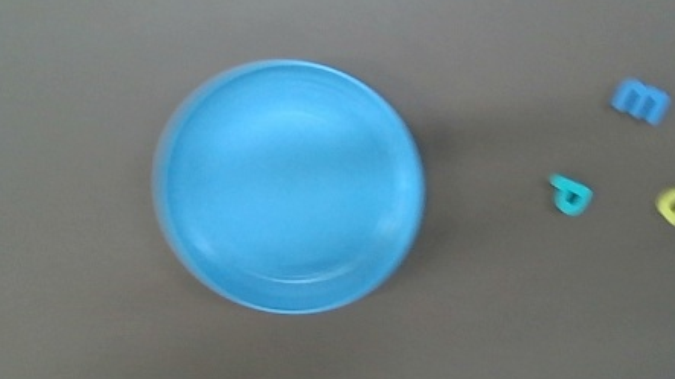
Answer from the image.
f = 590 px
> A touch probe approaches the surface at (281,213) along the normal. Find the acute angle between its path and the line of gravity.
2 deg
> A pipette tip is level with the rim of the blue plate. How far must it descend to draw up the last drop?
2.0 centimeters
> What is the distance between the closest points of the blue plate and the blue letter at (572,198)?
10.4 centimeters
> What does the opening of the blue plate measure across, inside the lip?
18.8 centimeters
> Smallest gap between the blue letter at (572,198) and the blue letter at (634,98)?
6.1 centimeters
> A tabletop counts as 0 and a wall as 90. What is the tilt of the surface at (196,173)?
22 deg
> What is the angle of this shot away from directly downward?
14 deg
